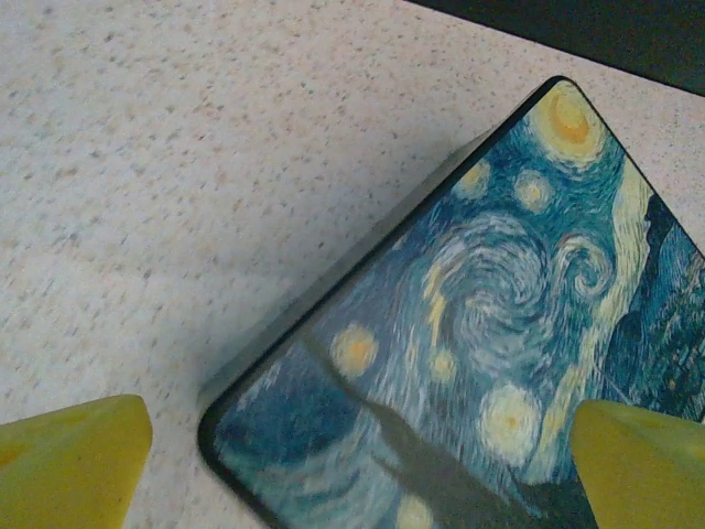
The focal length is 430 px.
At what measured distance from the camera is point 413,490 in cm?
15.1

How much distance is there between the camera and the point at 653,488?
2.71 inches

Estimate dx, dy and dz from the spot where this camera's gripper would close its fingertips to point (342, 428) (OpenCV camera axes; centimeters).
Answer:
(-0.5, 2.2, 5.3)

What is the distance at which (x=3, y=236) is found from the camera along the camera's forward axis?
192 mm

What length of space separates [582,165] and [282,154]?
6.25 inches

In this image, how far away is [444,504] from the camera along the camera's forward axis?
0.507ft

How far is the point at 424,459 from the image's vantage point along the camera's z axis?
15.5 cm

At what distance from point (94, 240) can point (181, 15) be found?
0.446 feet

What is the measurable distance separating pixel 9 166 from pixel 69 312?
74 mm

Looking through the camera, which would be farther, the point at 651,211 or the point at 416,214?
the point at 651,211

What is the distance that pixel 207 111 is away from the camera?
0.773 ft

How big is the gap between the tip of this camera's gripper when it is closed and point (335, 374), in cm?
5.6

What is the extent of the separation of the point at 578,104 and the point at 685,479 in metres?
0.20

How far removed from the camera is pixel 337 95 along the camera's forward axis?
267 mm

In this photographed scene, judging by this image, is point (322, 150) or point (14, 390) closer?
point (14, 390)

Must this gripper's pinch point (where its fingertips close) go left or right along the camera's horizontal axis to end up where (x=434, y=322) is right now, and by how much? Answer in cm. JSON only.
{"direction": "right", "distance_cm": 3.0}

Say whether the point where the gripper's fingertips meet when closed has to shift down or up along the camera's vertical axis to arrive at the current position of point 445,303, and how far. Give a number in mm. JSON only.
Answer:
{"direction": "up", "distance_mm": 19}

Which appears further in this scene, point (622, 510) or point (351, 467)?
point (351, 467)

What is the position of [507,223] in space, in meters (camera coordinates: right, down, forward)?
(0.068, -0.018, 0.187)

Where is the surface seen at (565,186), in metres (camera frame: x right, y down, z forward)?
(0.102, -0.037, 0.204)

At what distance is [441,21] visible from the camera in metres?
0.31

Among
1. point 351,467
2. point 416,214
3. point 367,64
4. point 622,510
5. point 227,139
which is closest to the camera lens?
point 622,510

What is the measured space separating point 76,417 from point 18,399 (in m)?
0.14

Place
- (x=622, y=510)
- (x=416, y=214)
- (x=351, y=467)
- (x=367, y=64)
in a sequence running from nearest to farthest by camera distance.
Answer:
(x=622, y=510) < (x=351, y=467) < (x=416, y=214) < (x=367, y=64)

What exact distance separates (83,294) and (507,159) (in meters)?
0.21

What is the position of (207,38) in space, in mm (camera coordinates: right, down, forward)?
(-83, -129, 243)

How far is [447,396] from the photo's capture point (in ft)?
0.53
